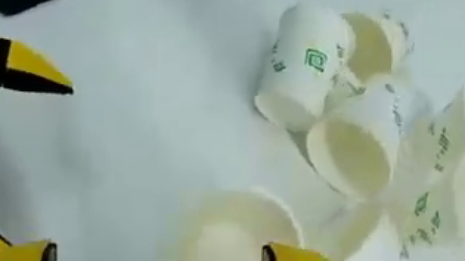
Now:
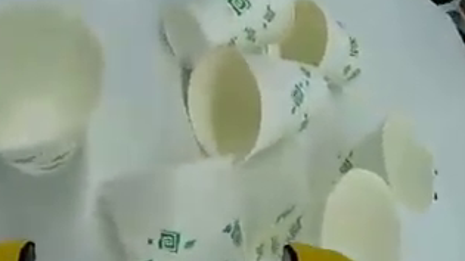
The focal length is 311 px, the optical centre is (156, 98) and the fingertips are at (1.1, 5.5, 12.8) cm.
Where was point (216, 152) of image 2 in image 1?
[351, 191]
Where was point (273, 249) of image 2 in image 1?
[423, 237]
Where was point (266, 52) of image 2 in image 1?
[354, 90]
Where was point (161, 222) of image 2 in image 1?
out of view
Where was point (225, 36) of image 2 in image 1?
[320, 96]
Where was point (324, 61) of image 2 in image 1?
[393, 63]
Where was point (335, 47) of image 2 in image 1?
[397, 46]
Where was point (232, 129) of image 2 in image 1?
[360, 170]
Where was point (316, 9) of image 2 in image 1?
[367, 20]
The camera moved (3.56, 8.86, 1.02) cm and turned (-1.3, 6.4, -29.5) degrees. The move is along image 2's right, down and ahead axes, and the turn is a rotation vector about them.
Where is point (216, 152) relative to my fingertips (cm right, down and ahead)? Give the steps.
Same point in image 1: (351, 191)
Lens distortion: too large to triangulate
Estimated depth: about 20.7 cm
Right of the camera: about 4.1 cm
Down from the camera: about 3.7 cm
Offset = (right, down, depth) - fingertips = (4.1, 3.7, 20.7) - (1.1, 5.5, 12.8) = (3.0, -1.8, 7.9) cm
Between the fingers? no
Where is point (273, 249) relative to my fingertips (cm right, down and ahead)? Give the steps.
Same point in image 1: (423, 237)
Lens distortion: too large to triangulate
Estimated depth: about 15.4 cm
Right of the camera: about 6.7 cm
Down from the camera: about 8.7 cm
Offset = (right, down, depth) - fingertips = (6.7, 8.7, 15.4) - (1.1, 5.5, 12.8) = (5.6, 3.2, 2.6) cm
Between the fingers? no
